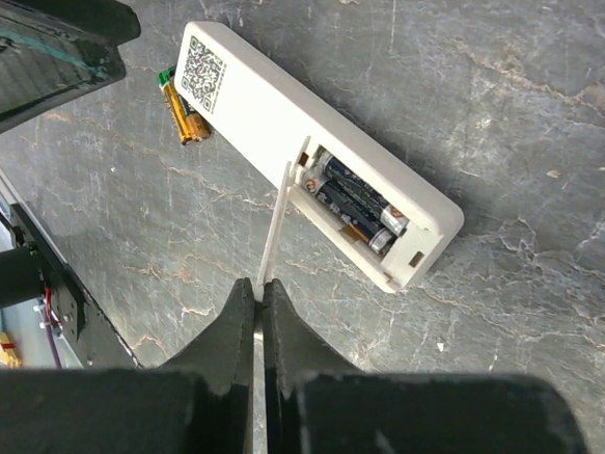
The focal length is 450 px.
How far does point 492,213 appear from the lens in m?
0.152

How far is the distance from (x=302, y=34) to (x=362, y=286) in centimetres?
10.8

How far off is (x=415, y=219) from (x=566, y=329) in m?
0.057

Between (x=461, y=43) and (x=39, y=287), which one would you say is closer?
(x=461, y=43)

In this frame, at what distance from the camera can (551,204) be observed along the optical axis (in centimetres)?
14.0

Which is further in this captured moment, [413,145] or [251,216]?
[251,216]

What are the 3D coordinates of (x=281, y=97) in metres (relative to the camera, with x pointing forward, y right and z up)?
(0.173, -0.008, 0.050)

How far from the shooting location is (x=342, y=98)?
181 millimetres

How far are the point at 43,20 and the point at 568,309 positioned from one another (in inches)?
7.35

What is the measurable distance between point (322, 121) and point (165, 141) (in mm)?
142

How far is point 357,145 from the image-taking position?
0.530ft

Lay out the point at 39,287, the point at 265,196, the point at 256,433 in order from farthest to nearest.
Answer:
the point at 39,287, the point at 265,196, the point at 256,433

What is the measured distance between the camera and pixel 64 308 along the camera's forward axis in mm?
472

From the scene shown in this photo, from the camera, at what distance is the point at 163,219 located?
0.300 metres

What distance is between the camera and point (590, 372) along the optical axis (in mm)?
144

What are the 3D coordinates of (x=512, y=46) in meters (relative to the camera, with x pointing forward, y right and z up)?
(0.137, 0.061, 0.053)

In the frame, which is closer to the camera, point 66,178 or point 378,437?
point 378,437

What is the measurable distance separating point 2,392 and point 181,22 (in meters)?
0.244

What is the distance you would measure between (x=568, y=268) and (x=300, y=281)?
0.379 feet

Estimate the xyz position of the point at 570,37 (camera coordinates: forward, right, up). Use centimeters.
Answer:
(12.8, 7.2, 5.1)

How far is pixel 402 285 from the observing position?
0.533ft

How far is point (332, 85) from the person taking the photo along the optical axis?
18.3 cm

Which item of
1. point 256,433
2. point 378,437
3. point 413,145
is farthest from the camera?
point 413,145
